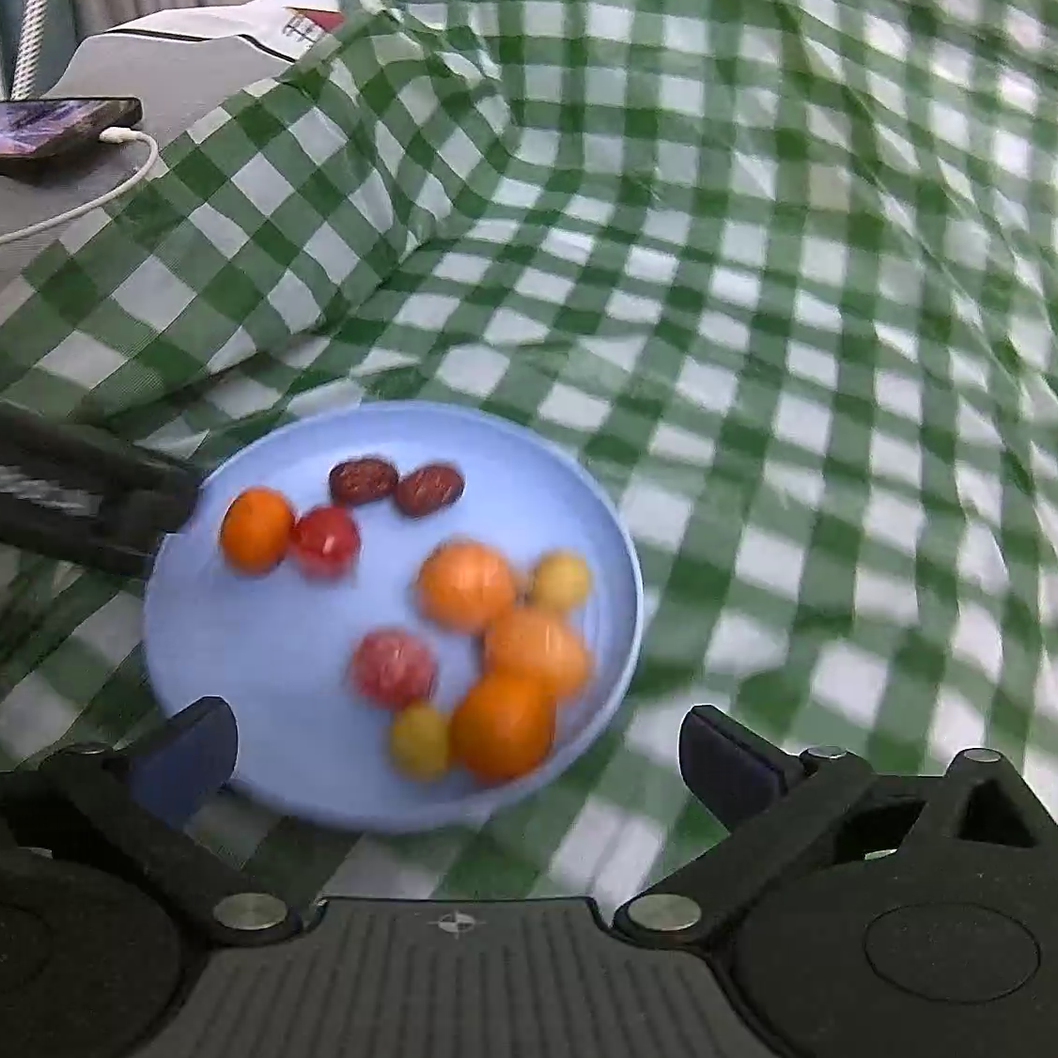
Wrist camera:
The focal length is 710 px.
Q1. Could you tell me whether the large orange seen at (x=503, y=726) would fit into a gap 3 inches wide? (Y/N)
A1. Y

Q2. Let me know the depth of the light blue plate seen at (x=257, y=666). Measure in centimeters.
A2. Around 27.0 centimeters

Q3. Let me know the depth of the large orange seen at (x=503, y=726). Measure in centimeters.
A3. Around 22.7 centimeters

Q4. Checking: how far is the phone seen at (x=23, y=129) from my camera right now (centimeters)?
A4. Around 27.0 centimeters

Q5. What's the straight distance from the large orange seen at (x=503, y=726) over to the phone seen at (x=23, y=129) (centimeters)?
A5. Around 37.5 centimeters

